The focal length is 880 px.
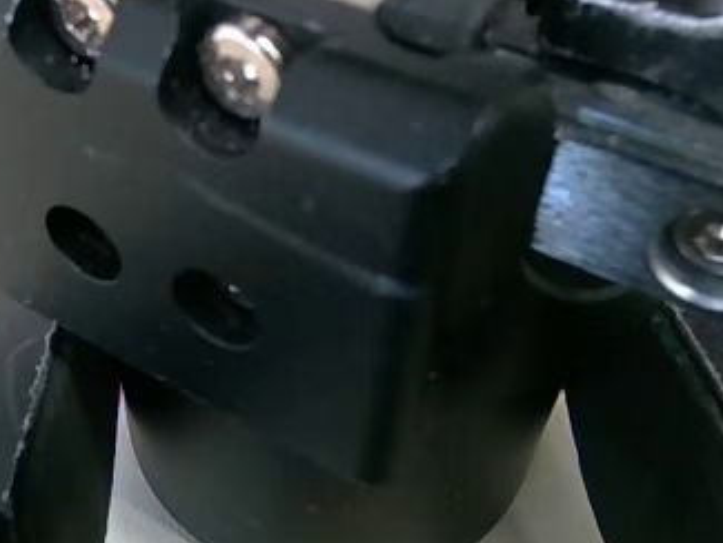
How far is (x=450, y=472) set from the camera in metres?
0.073

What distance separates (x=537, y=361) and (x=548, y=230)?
16mm

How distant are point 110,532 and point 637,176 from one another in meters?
0.066

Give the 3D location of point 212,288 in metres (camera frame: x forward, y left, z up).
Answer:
(0.055, 0.009, -0.001)

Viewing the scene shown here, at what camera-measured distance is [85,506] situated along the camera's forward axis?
72 millimetres

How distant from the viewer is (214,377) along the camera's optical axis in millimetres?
57

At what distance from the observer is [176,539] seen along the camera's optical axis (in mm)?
91

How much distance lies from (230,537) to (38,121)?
0.152ft

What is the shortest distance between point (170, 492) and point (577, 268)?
0.049 metres

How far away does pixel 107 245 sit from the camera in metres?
0.057

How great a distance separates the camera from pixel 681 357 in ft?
0.232

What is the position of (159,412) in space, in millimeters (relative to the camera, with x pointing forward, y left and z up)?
(76, 18, -12)

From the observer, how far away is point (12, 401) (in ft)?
0.206

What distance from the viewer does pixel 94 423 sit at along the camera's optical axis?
0.073 m

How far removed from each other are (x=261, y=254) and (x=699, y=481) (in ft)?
0.127

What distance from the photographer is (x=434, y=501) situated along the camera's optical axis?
7.6 cm

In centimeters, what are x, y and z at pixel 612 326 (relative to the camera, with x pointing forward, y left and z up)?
(7.7, -2.1, -0.4)
